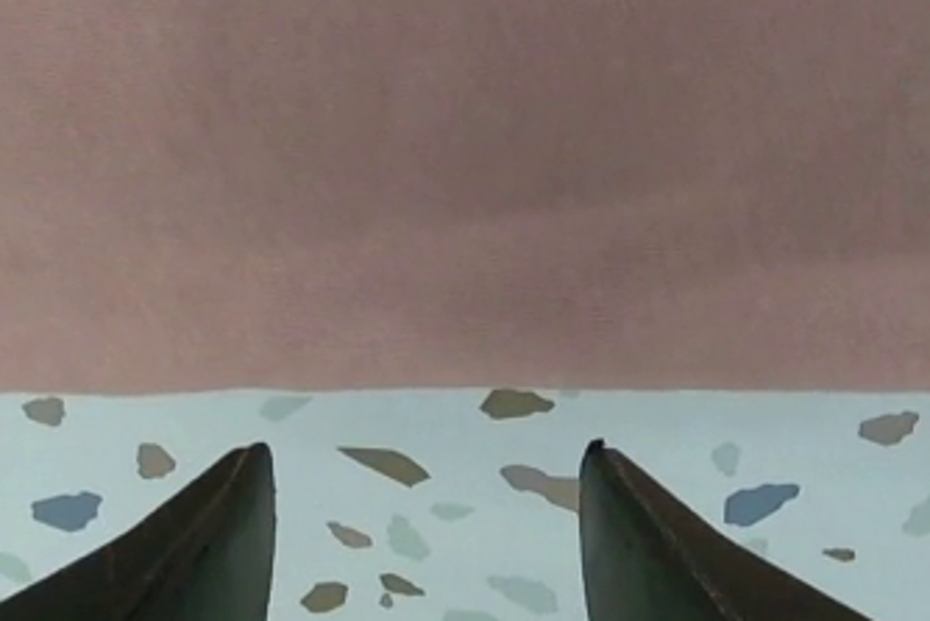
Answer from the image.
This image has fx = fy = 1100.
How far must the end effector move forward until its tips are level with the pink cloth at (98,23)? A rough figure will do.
Roughly 6cm

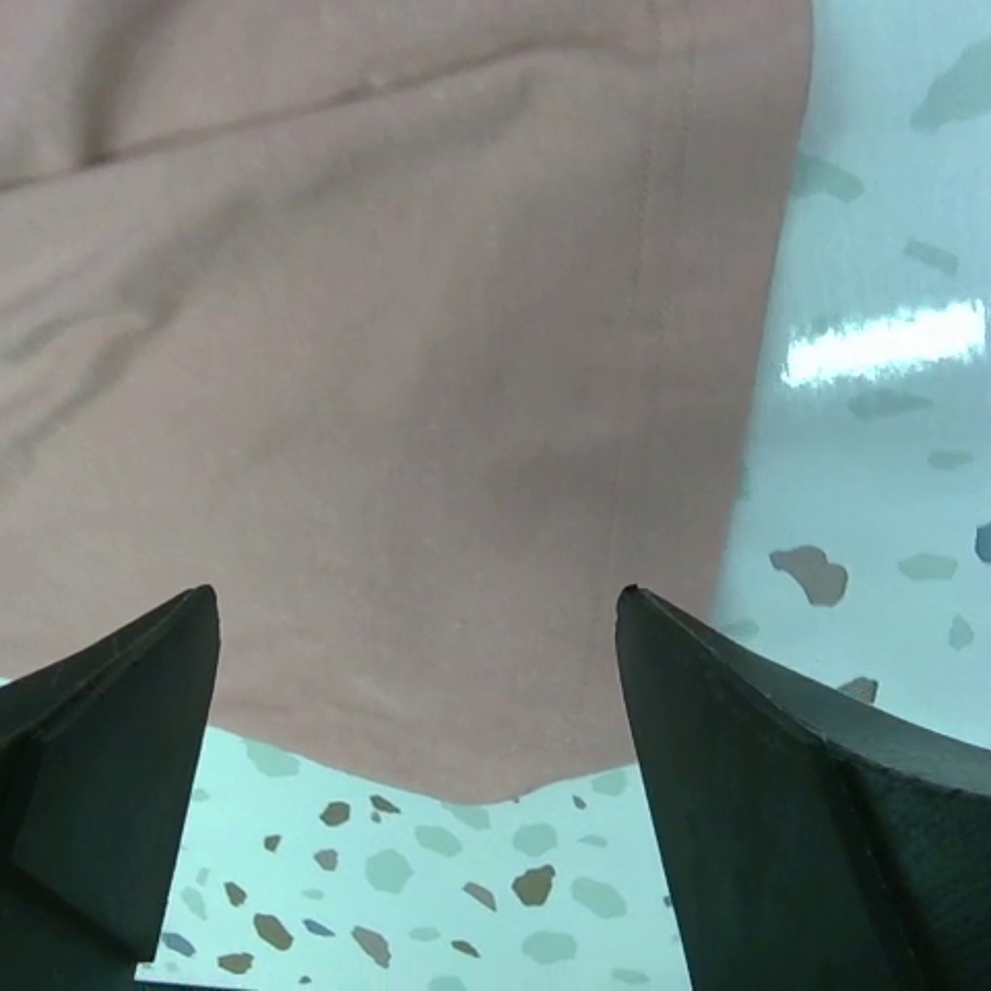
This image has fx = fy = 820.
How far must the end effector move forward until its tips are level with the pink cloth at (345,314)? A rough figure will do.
Roughly 8cm

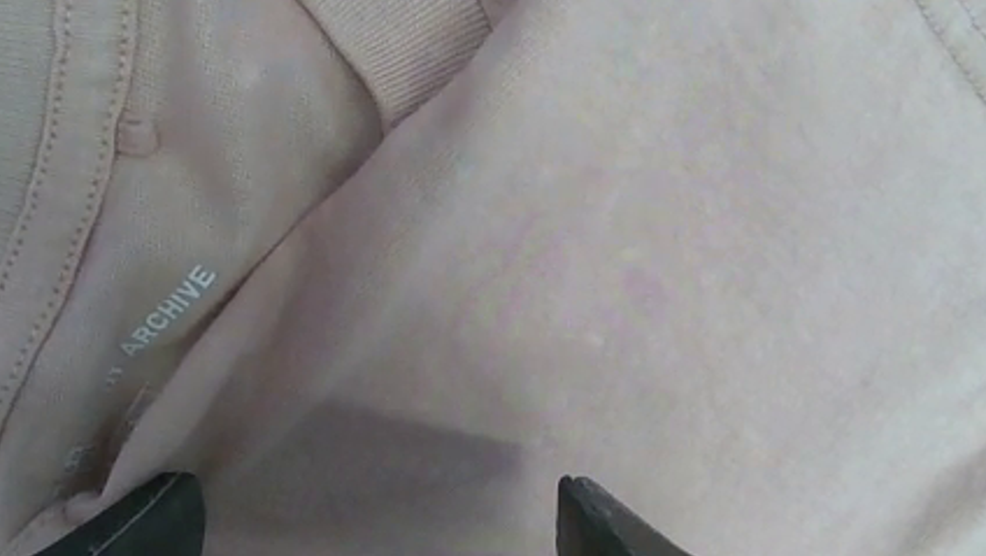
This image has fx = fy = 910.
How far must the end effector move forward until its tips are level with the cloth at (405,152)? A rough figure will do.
Roughly 4cm

